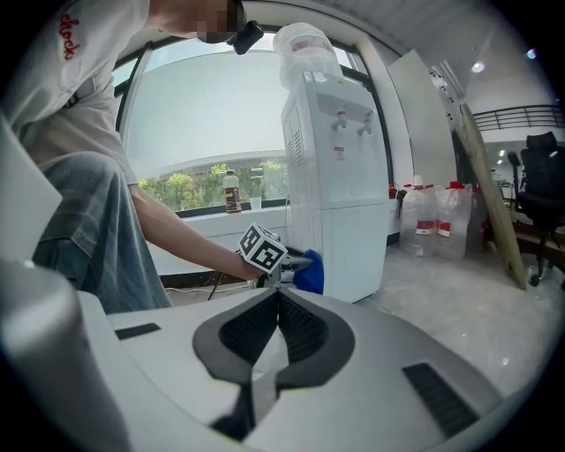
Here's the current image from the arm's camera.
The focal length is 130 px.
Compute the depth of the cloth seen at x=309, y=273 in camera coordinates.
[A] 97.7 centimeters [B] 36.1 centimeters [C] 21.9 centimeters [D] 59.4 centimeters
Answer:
[B] 36.1 centimeters
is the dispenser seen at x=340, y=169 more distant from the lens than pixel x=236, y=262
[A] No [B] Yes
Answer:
[B] Yes
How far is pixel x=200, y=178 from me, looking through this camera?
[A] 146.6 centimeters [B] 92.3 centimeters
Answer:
[B] 92.3 centimeters
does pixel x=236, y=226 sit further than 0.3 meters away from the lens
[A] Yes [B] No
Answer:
[A] Yes
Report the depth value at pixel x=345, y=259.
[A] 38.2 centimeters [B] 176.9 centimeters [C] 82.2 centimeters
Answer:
[A] 38.2 centimeters
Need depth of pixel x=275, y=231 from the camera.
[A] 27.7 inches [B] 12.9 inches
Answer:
[A] 27.7 inches
